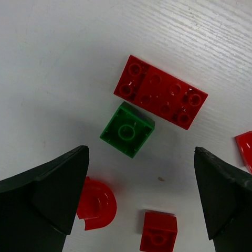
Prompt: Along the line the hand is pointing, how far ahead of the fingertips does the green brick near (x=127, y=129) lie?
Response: Approx. 2.0 cm.

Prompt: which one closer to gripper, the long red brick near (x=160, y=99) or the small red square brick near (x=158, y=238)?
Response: the long red brick

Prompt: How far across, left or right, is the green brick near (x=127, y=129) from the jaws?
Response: For the green brick near (x=127, y=129): 1.1 cm left.

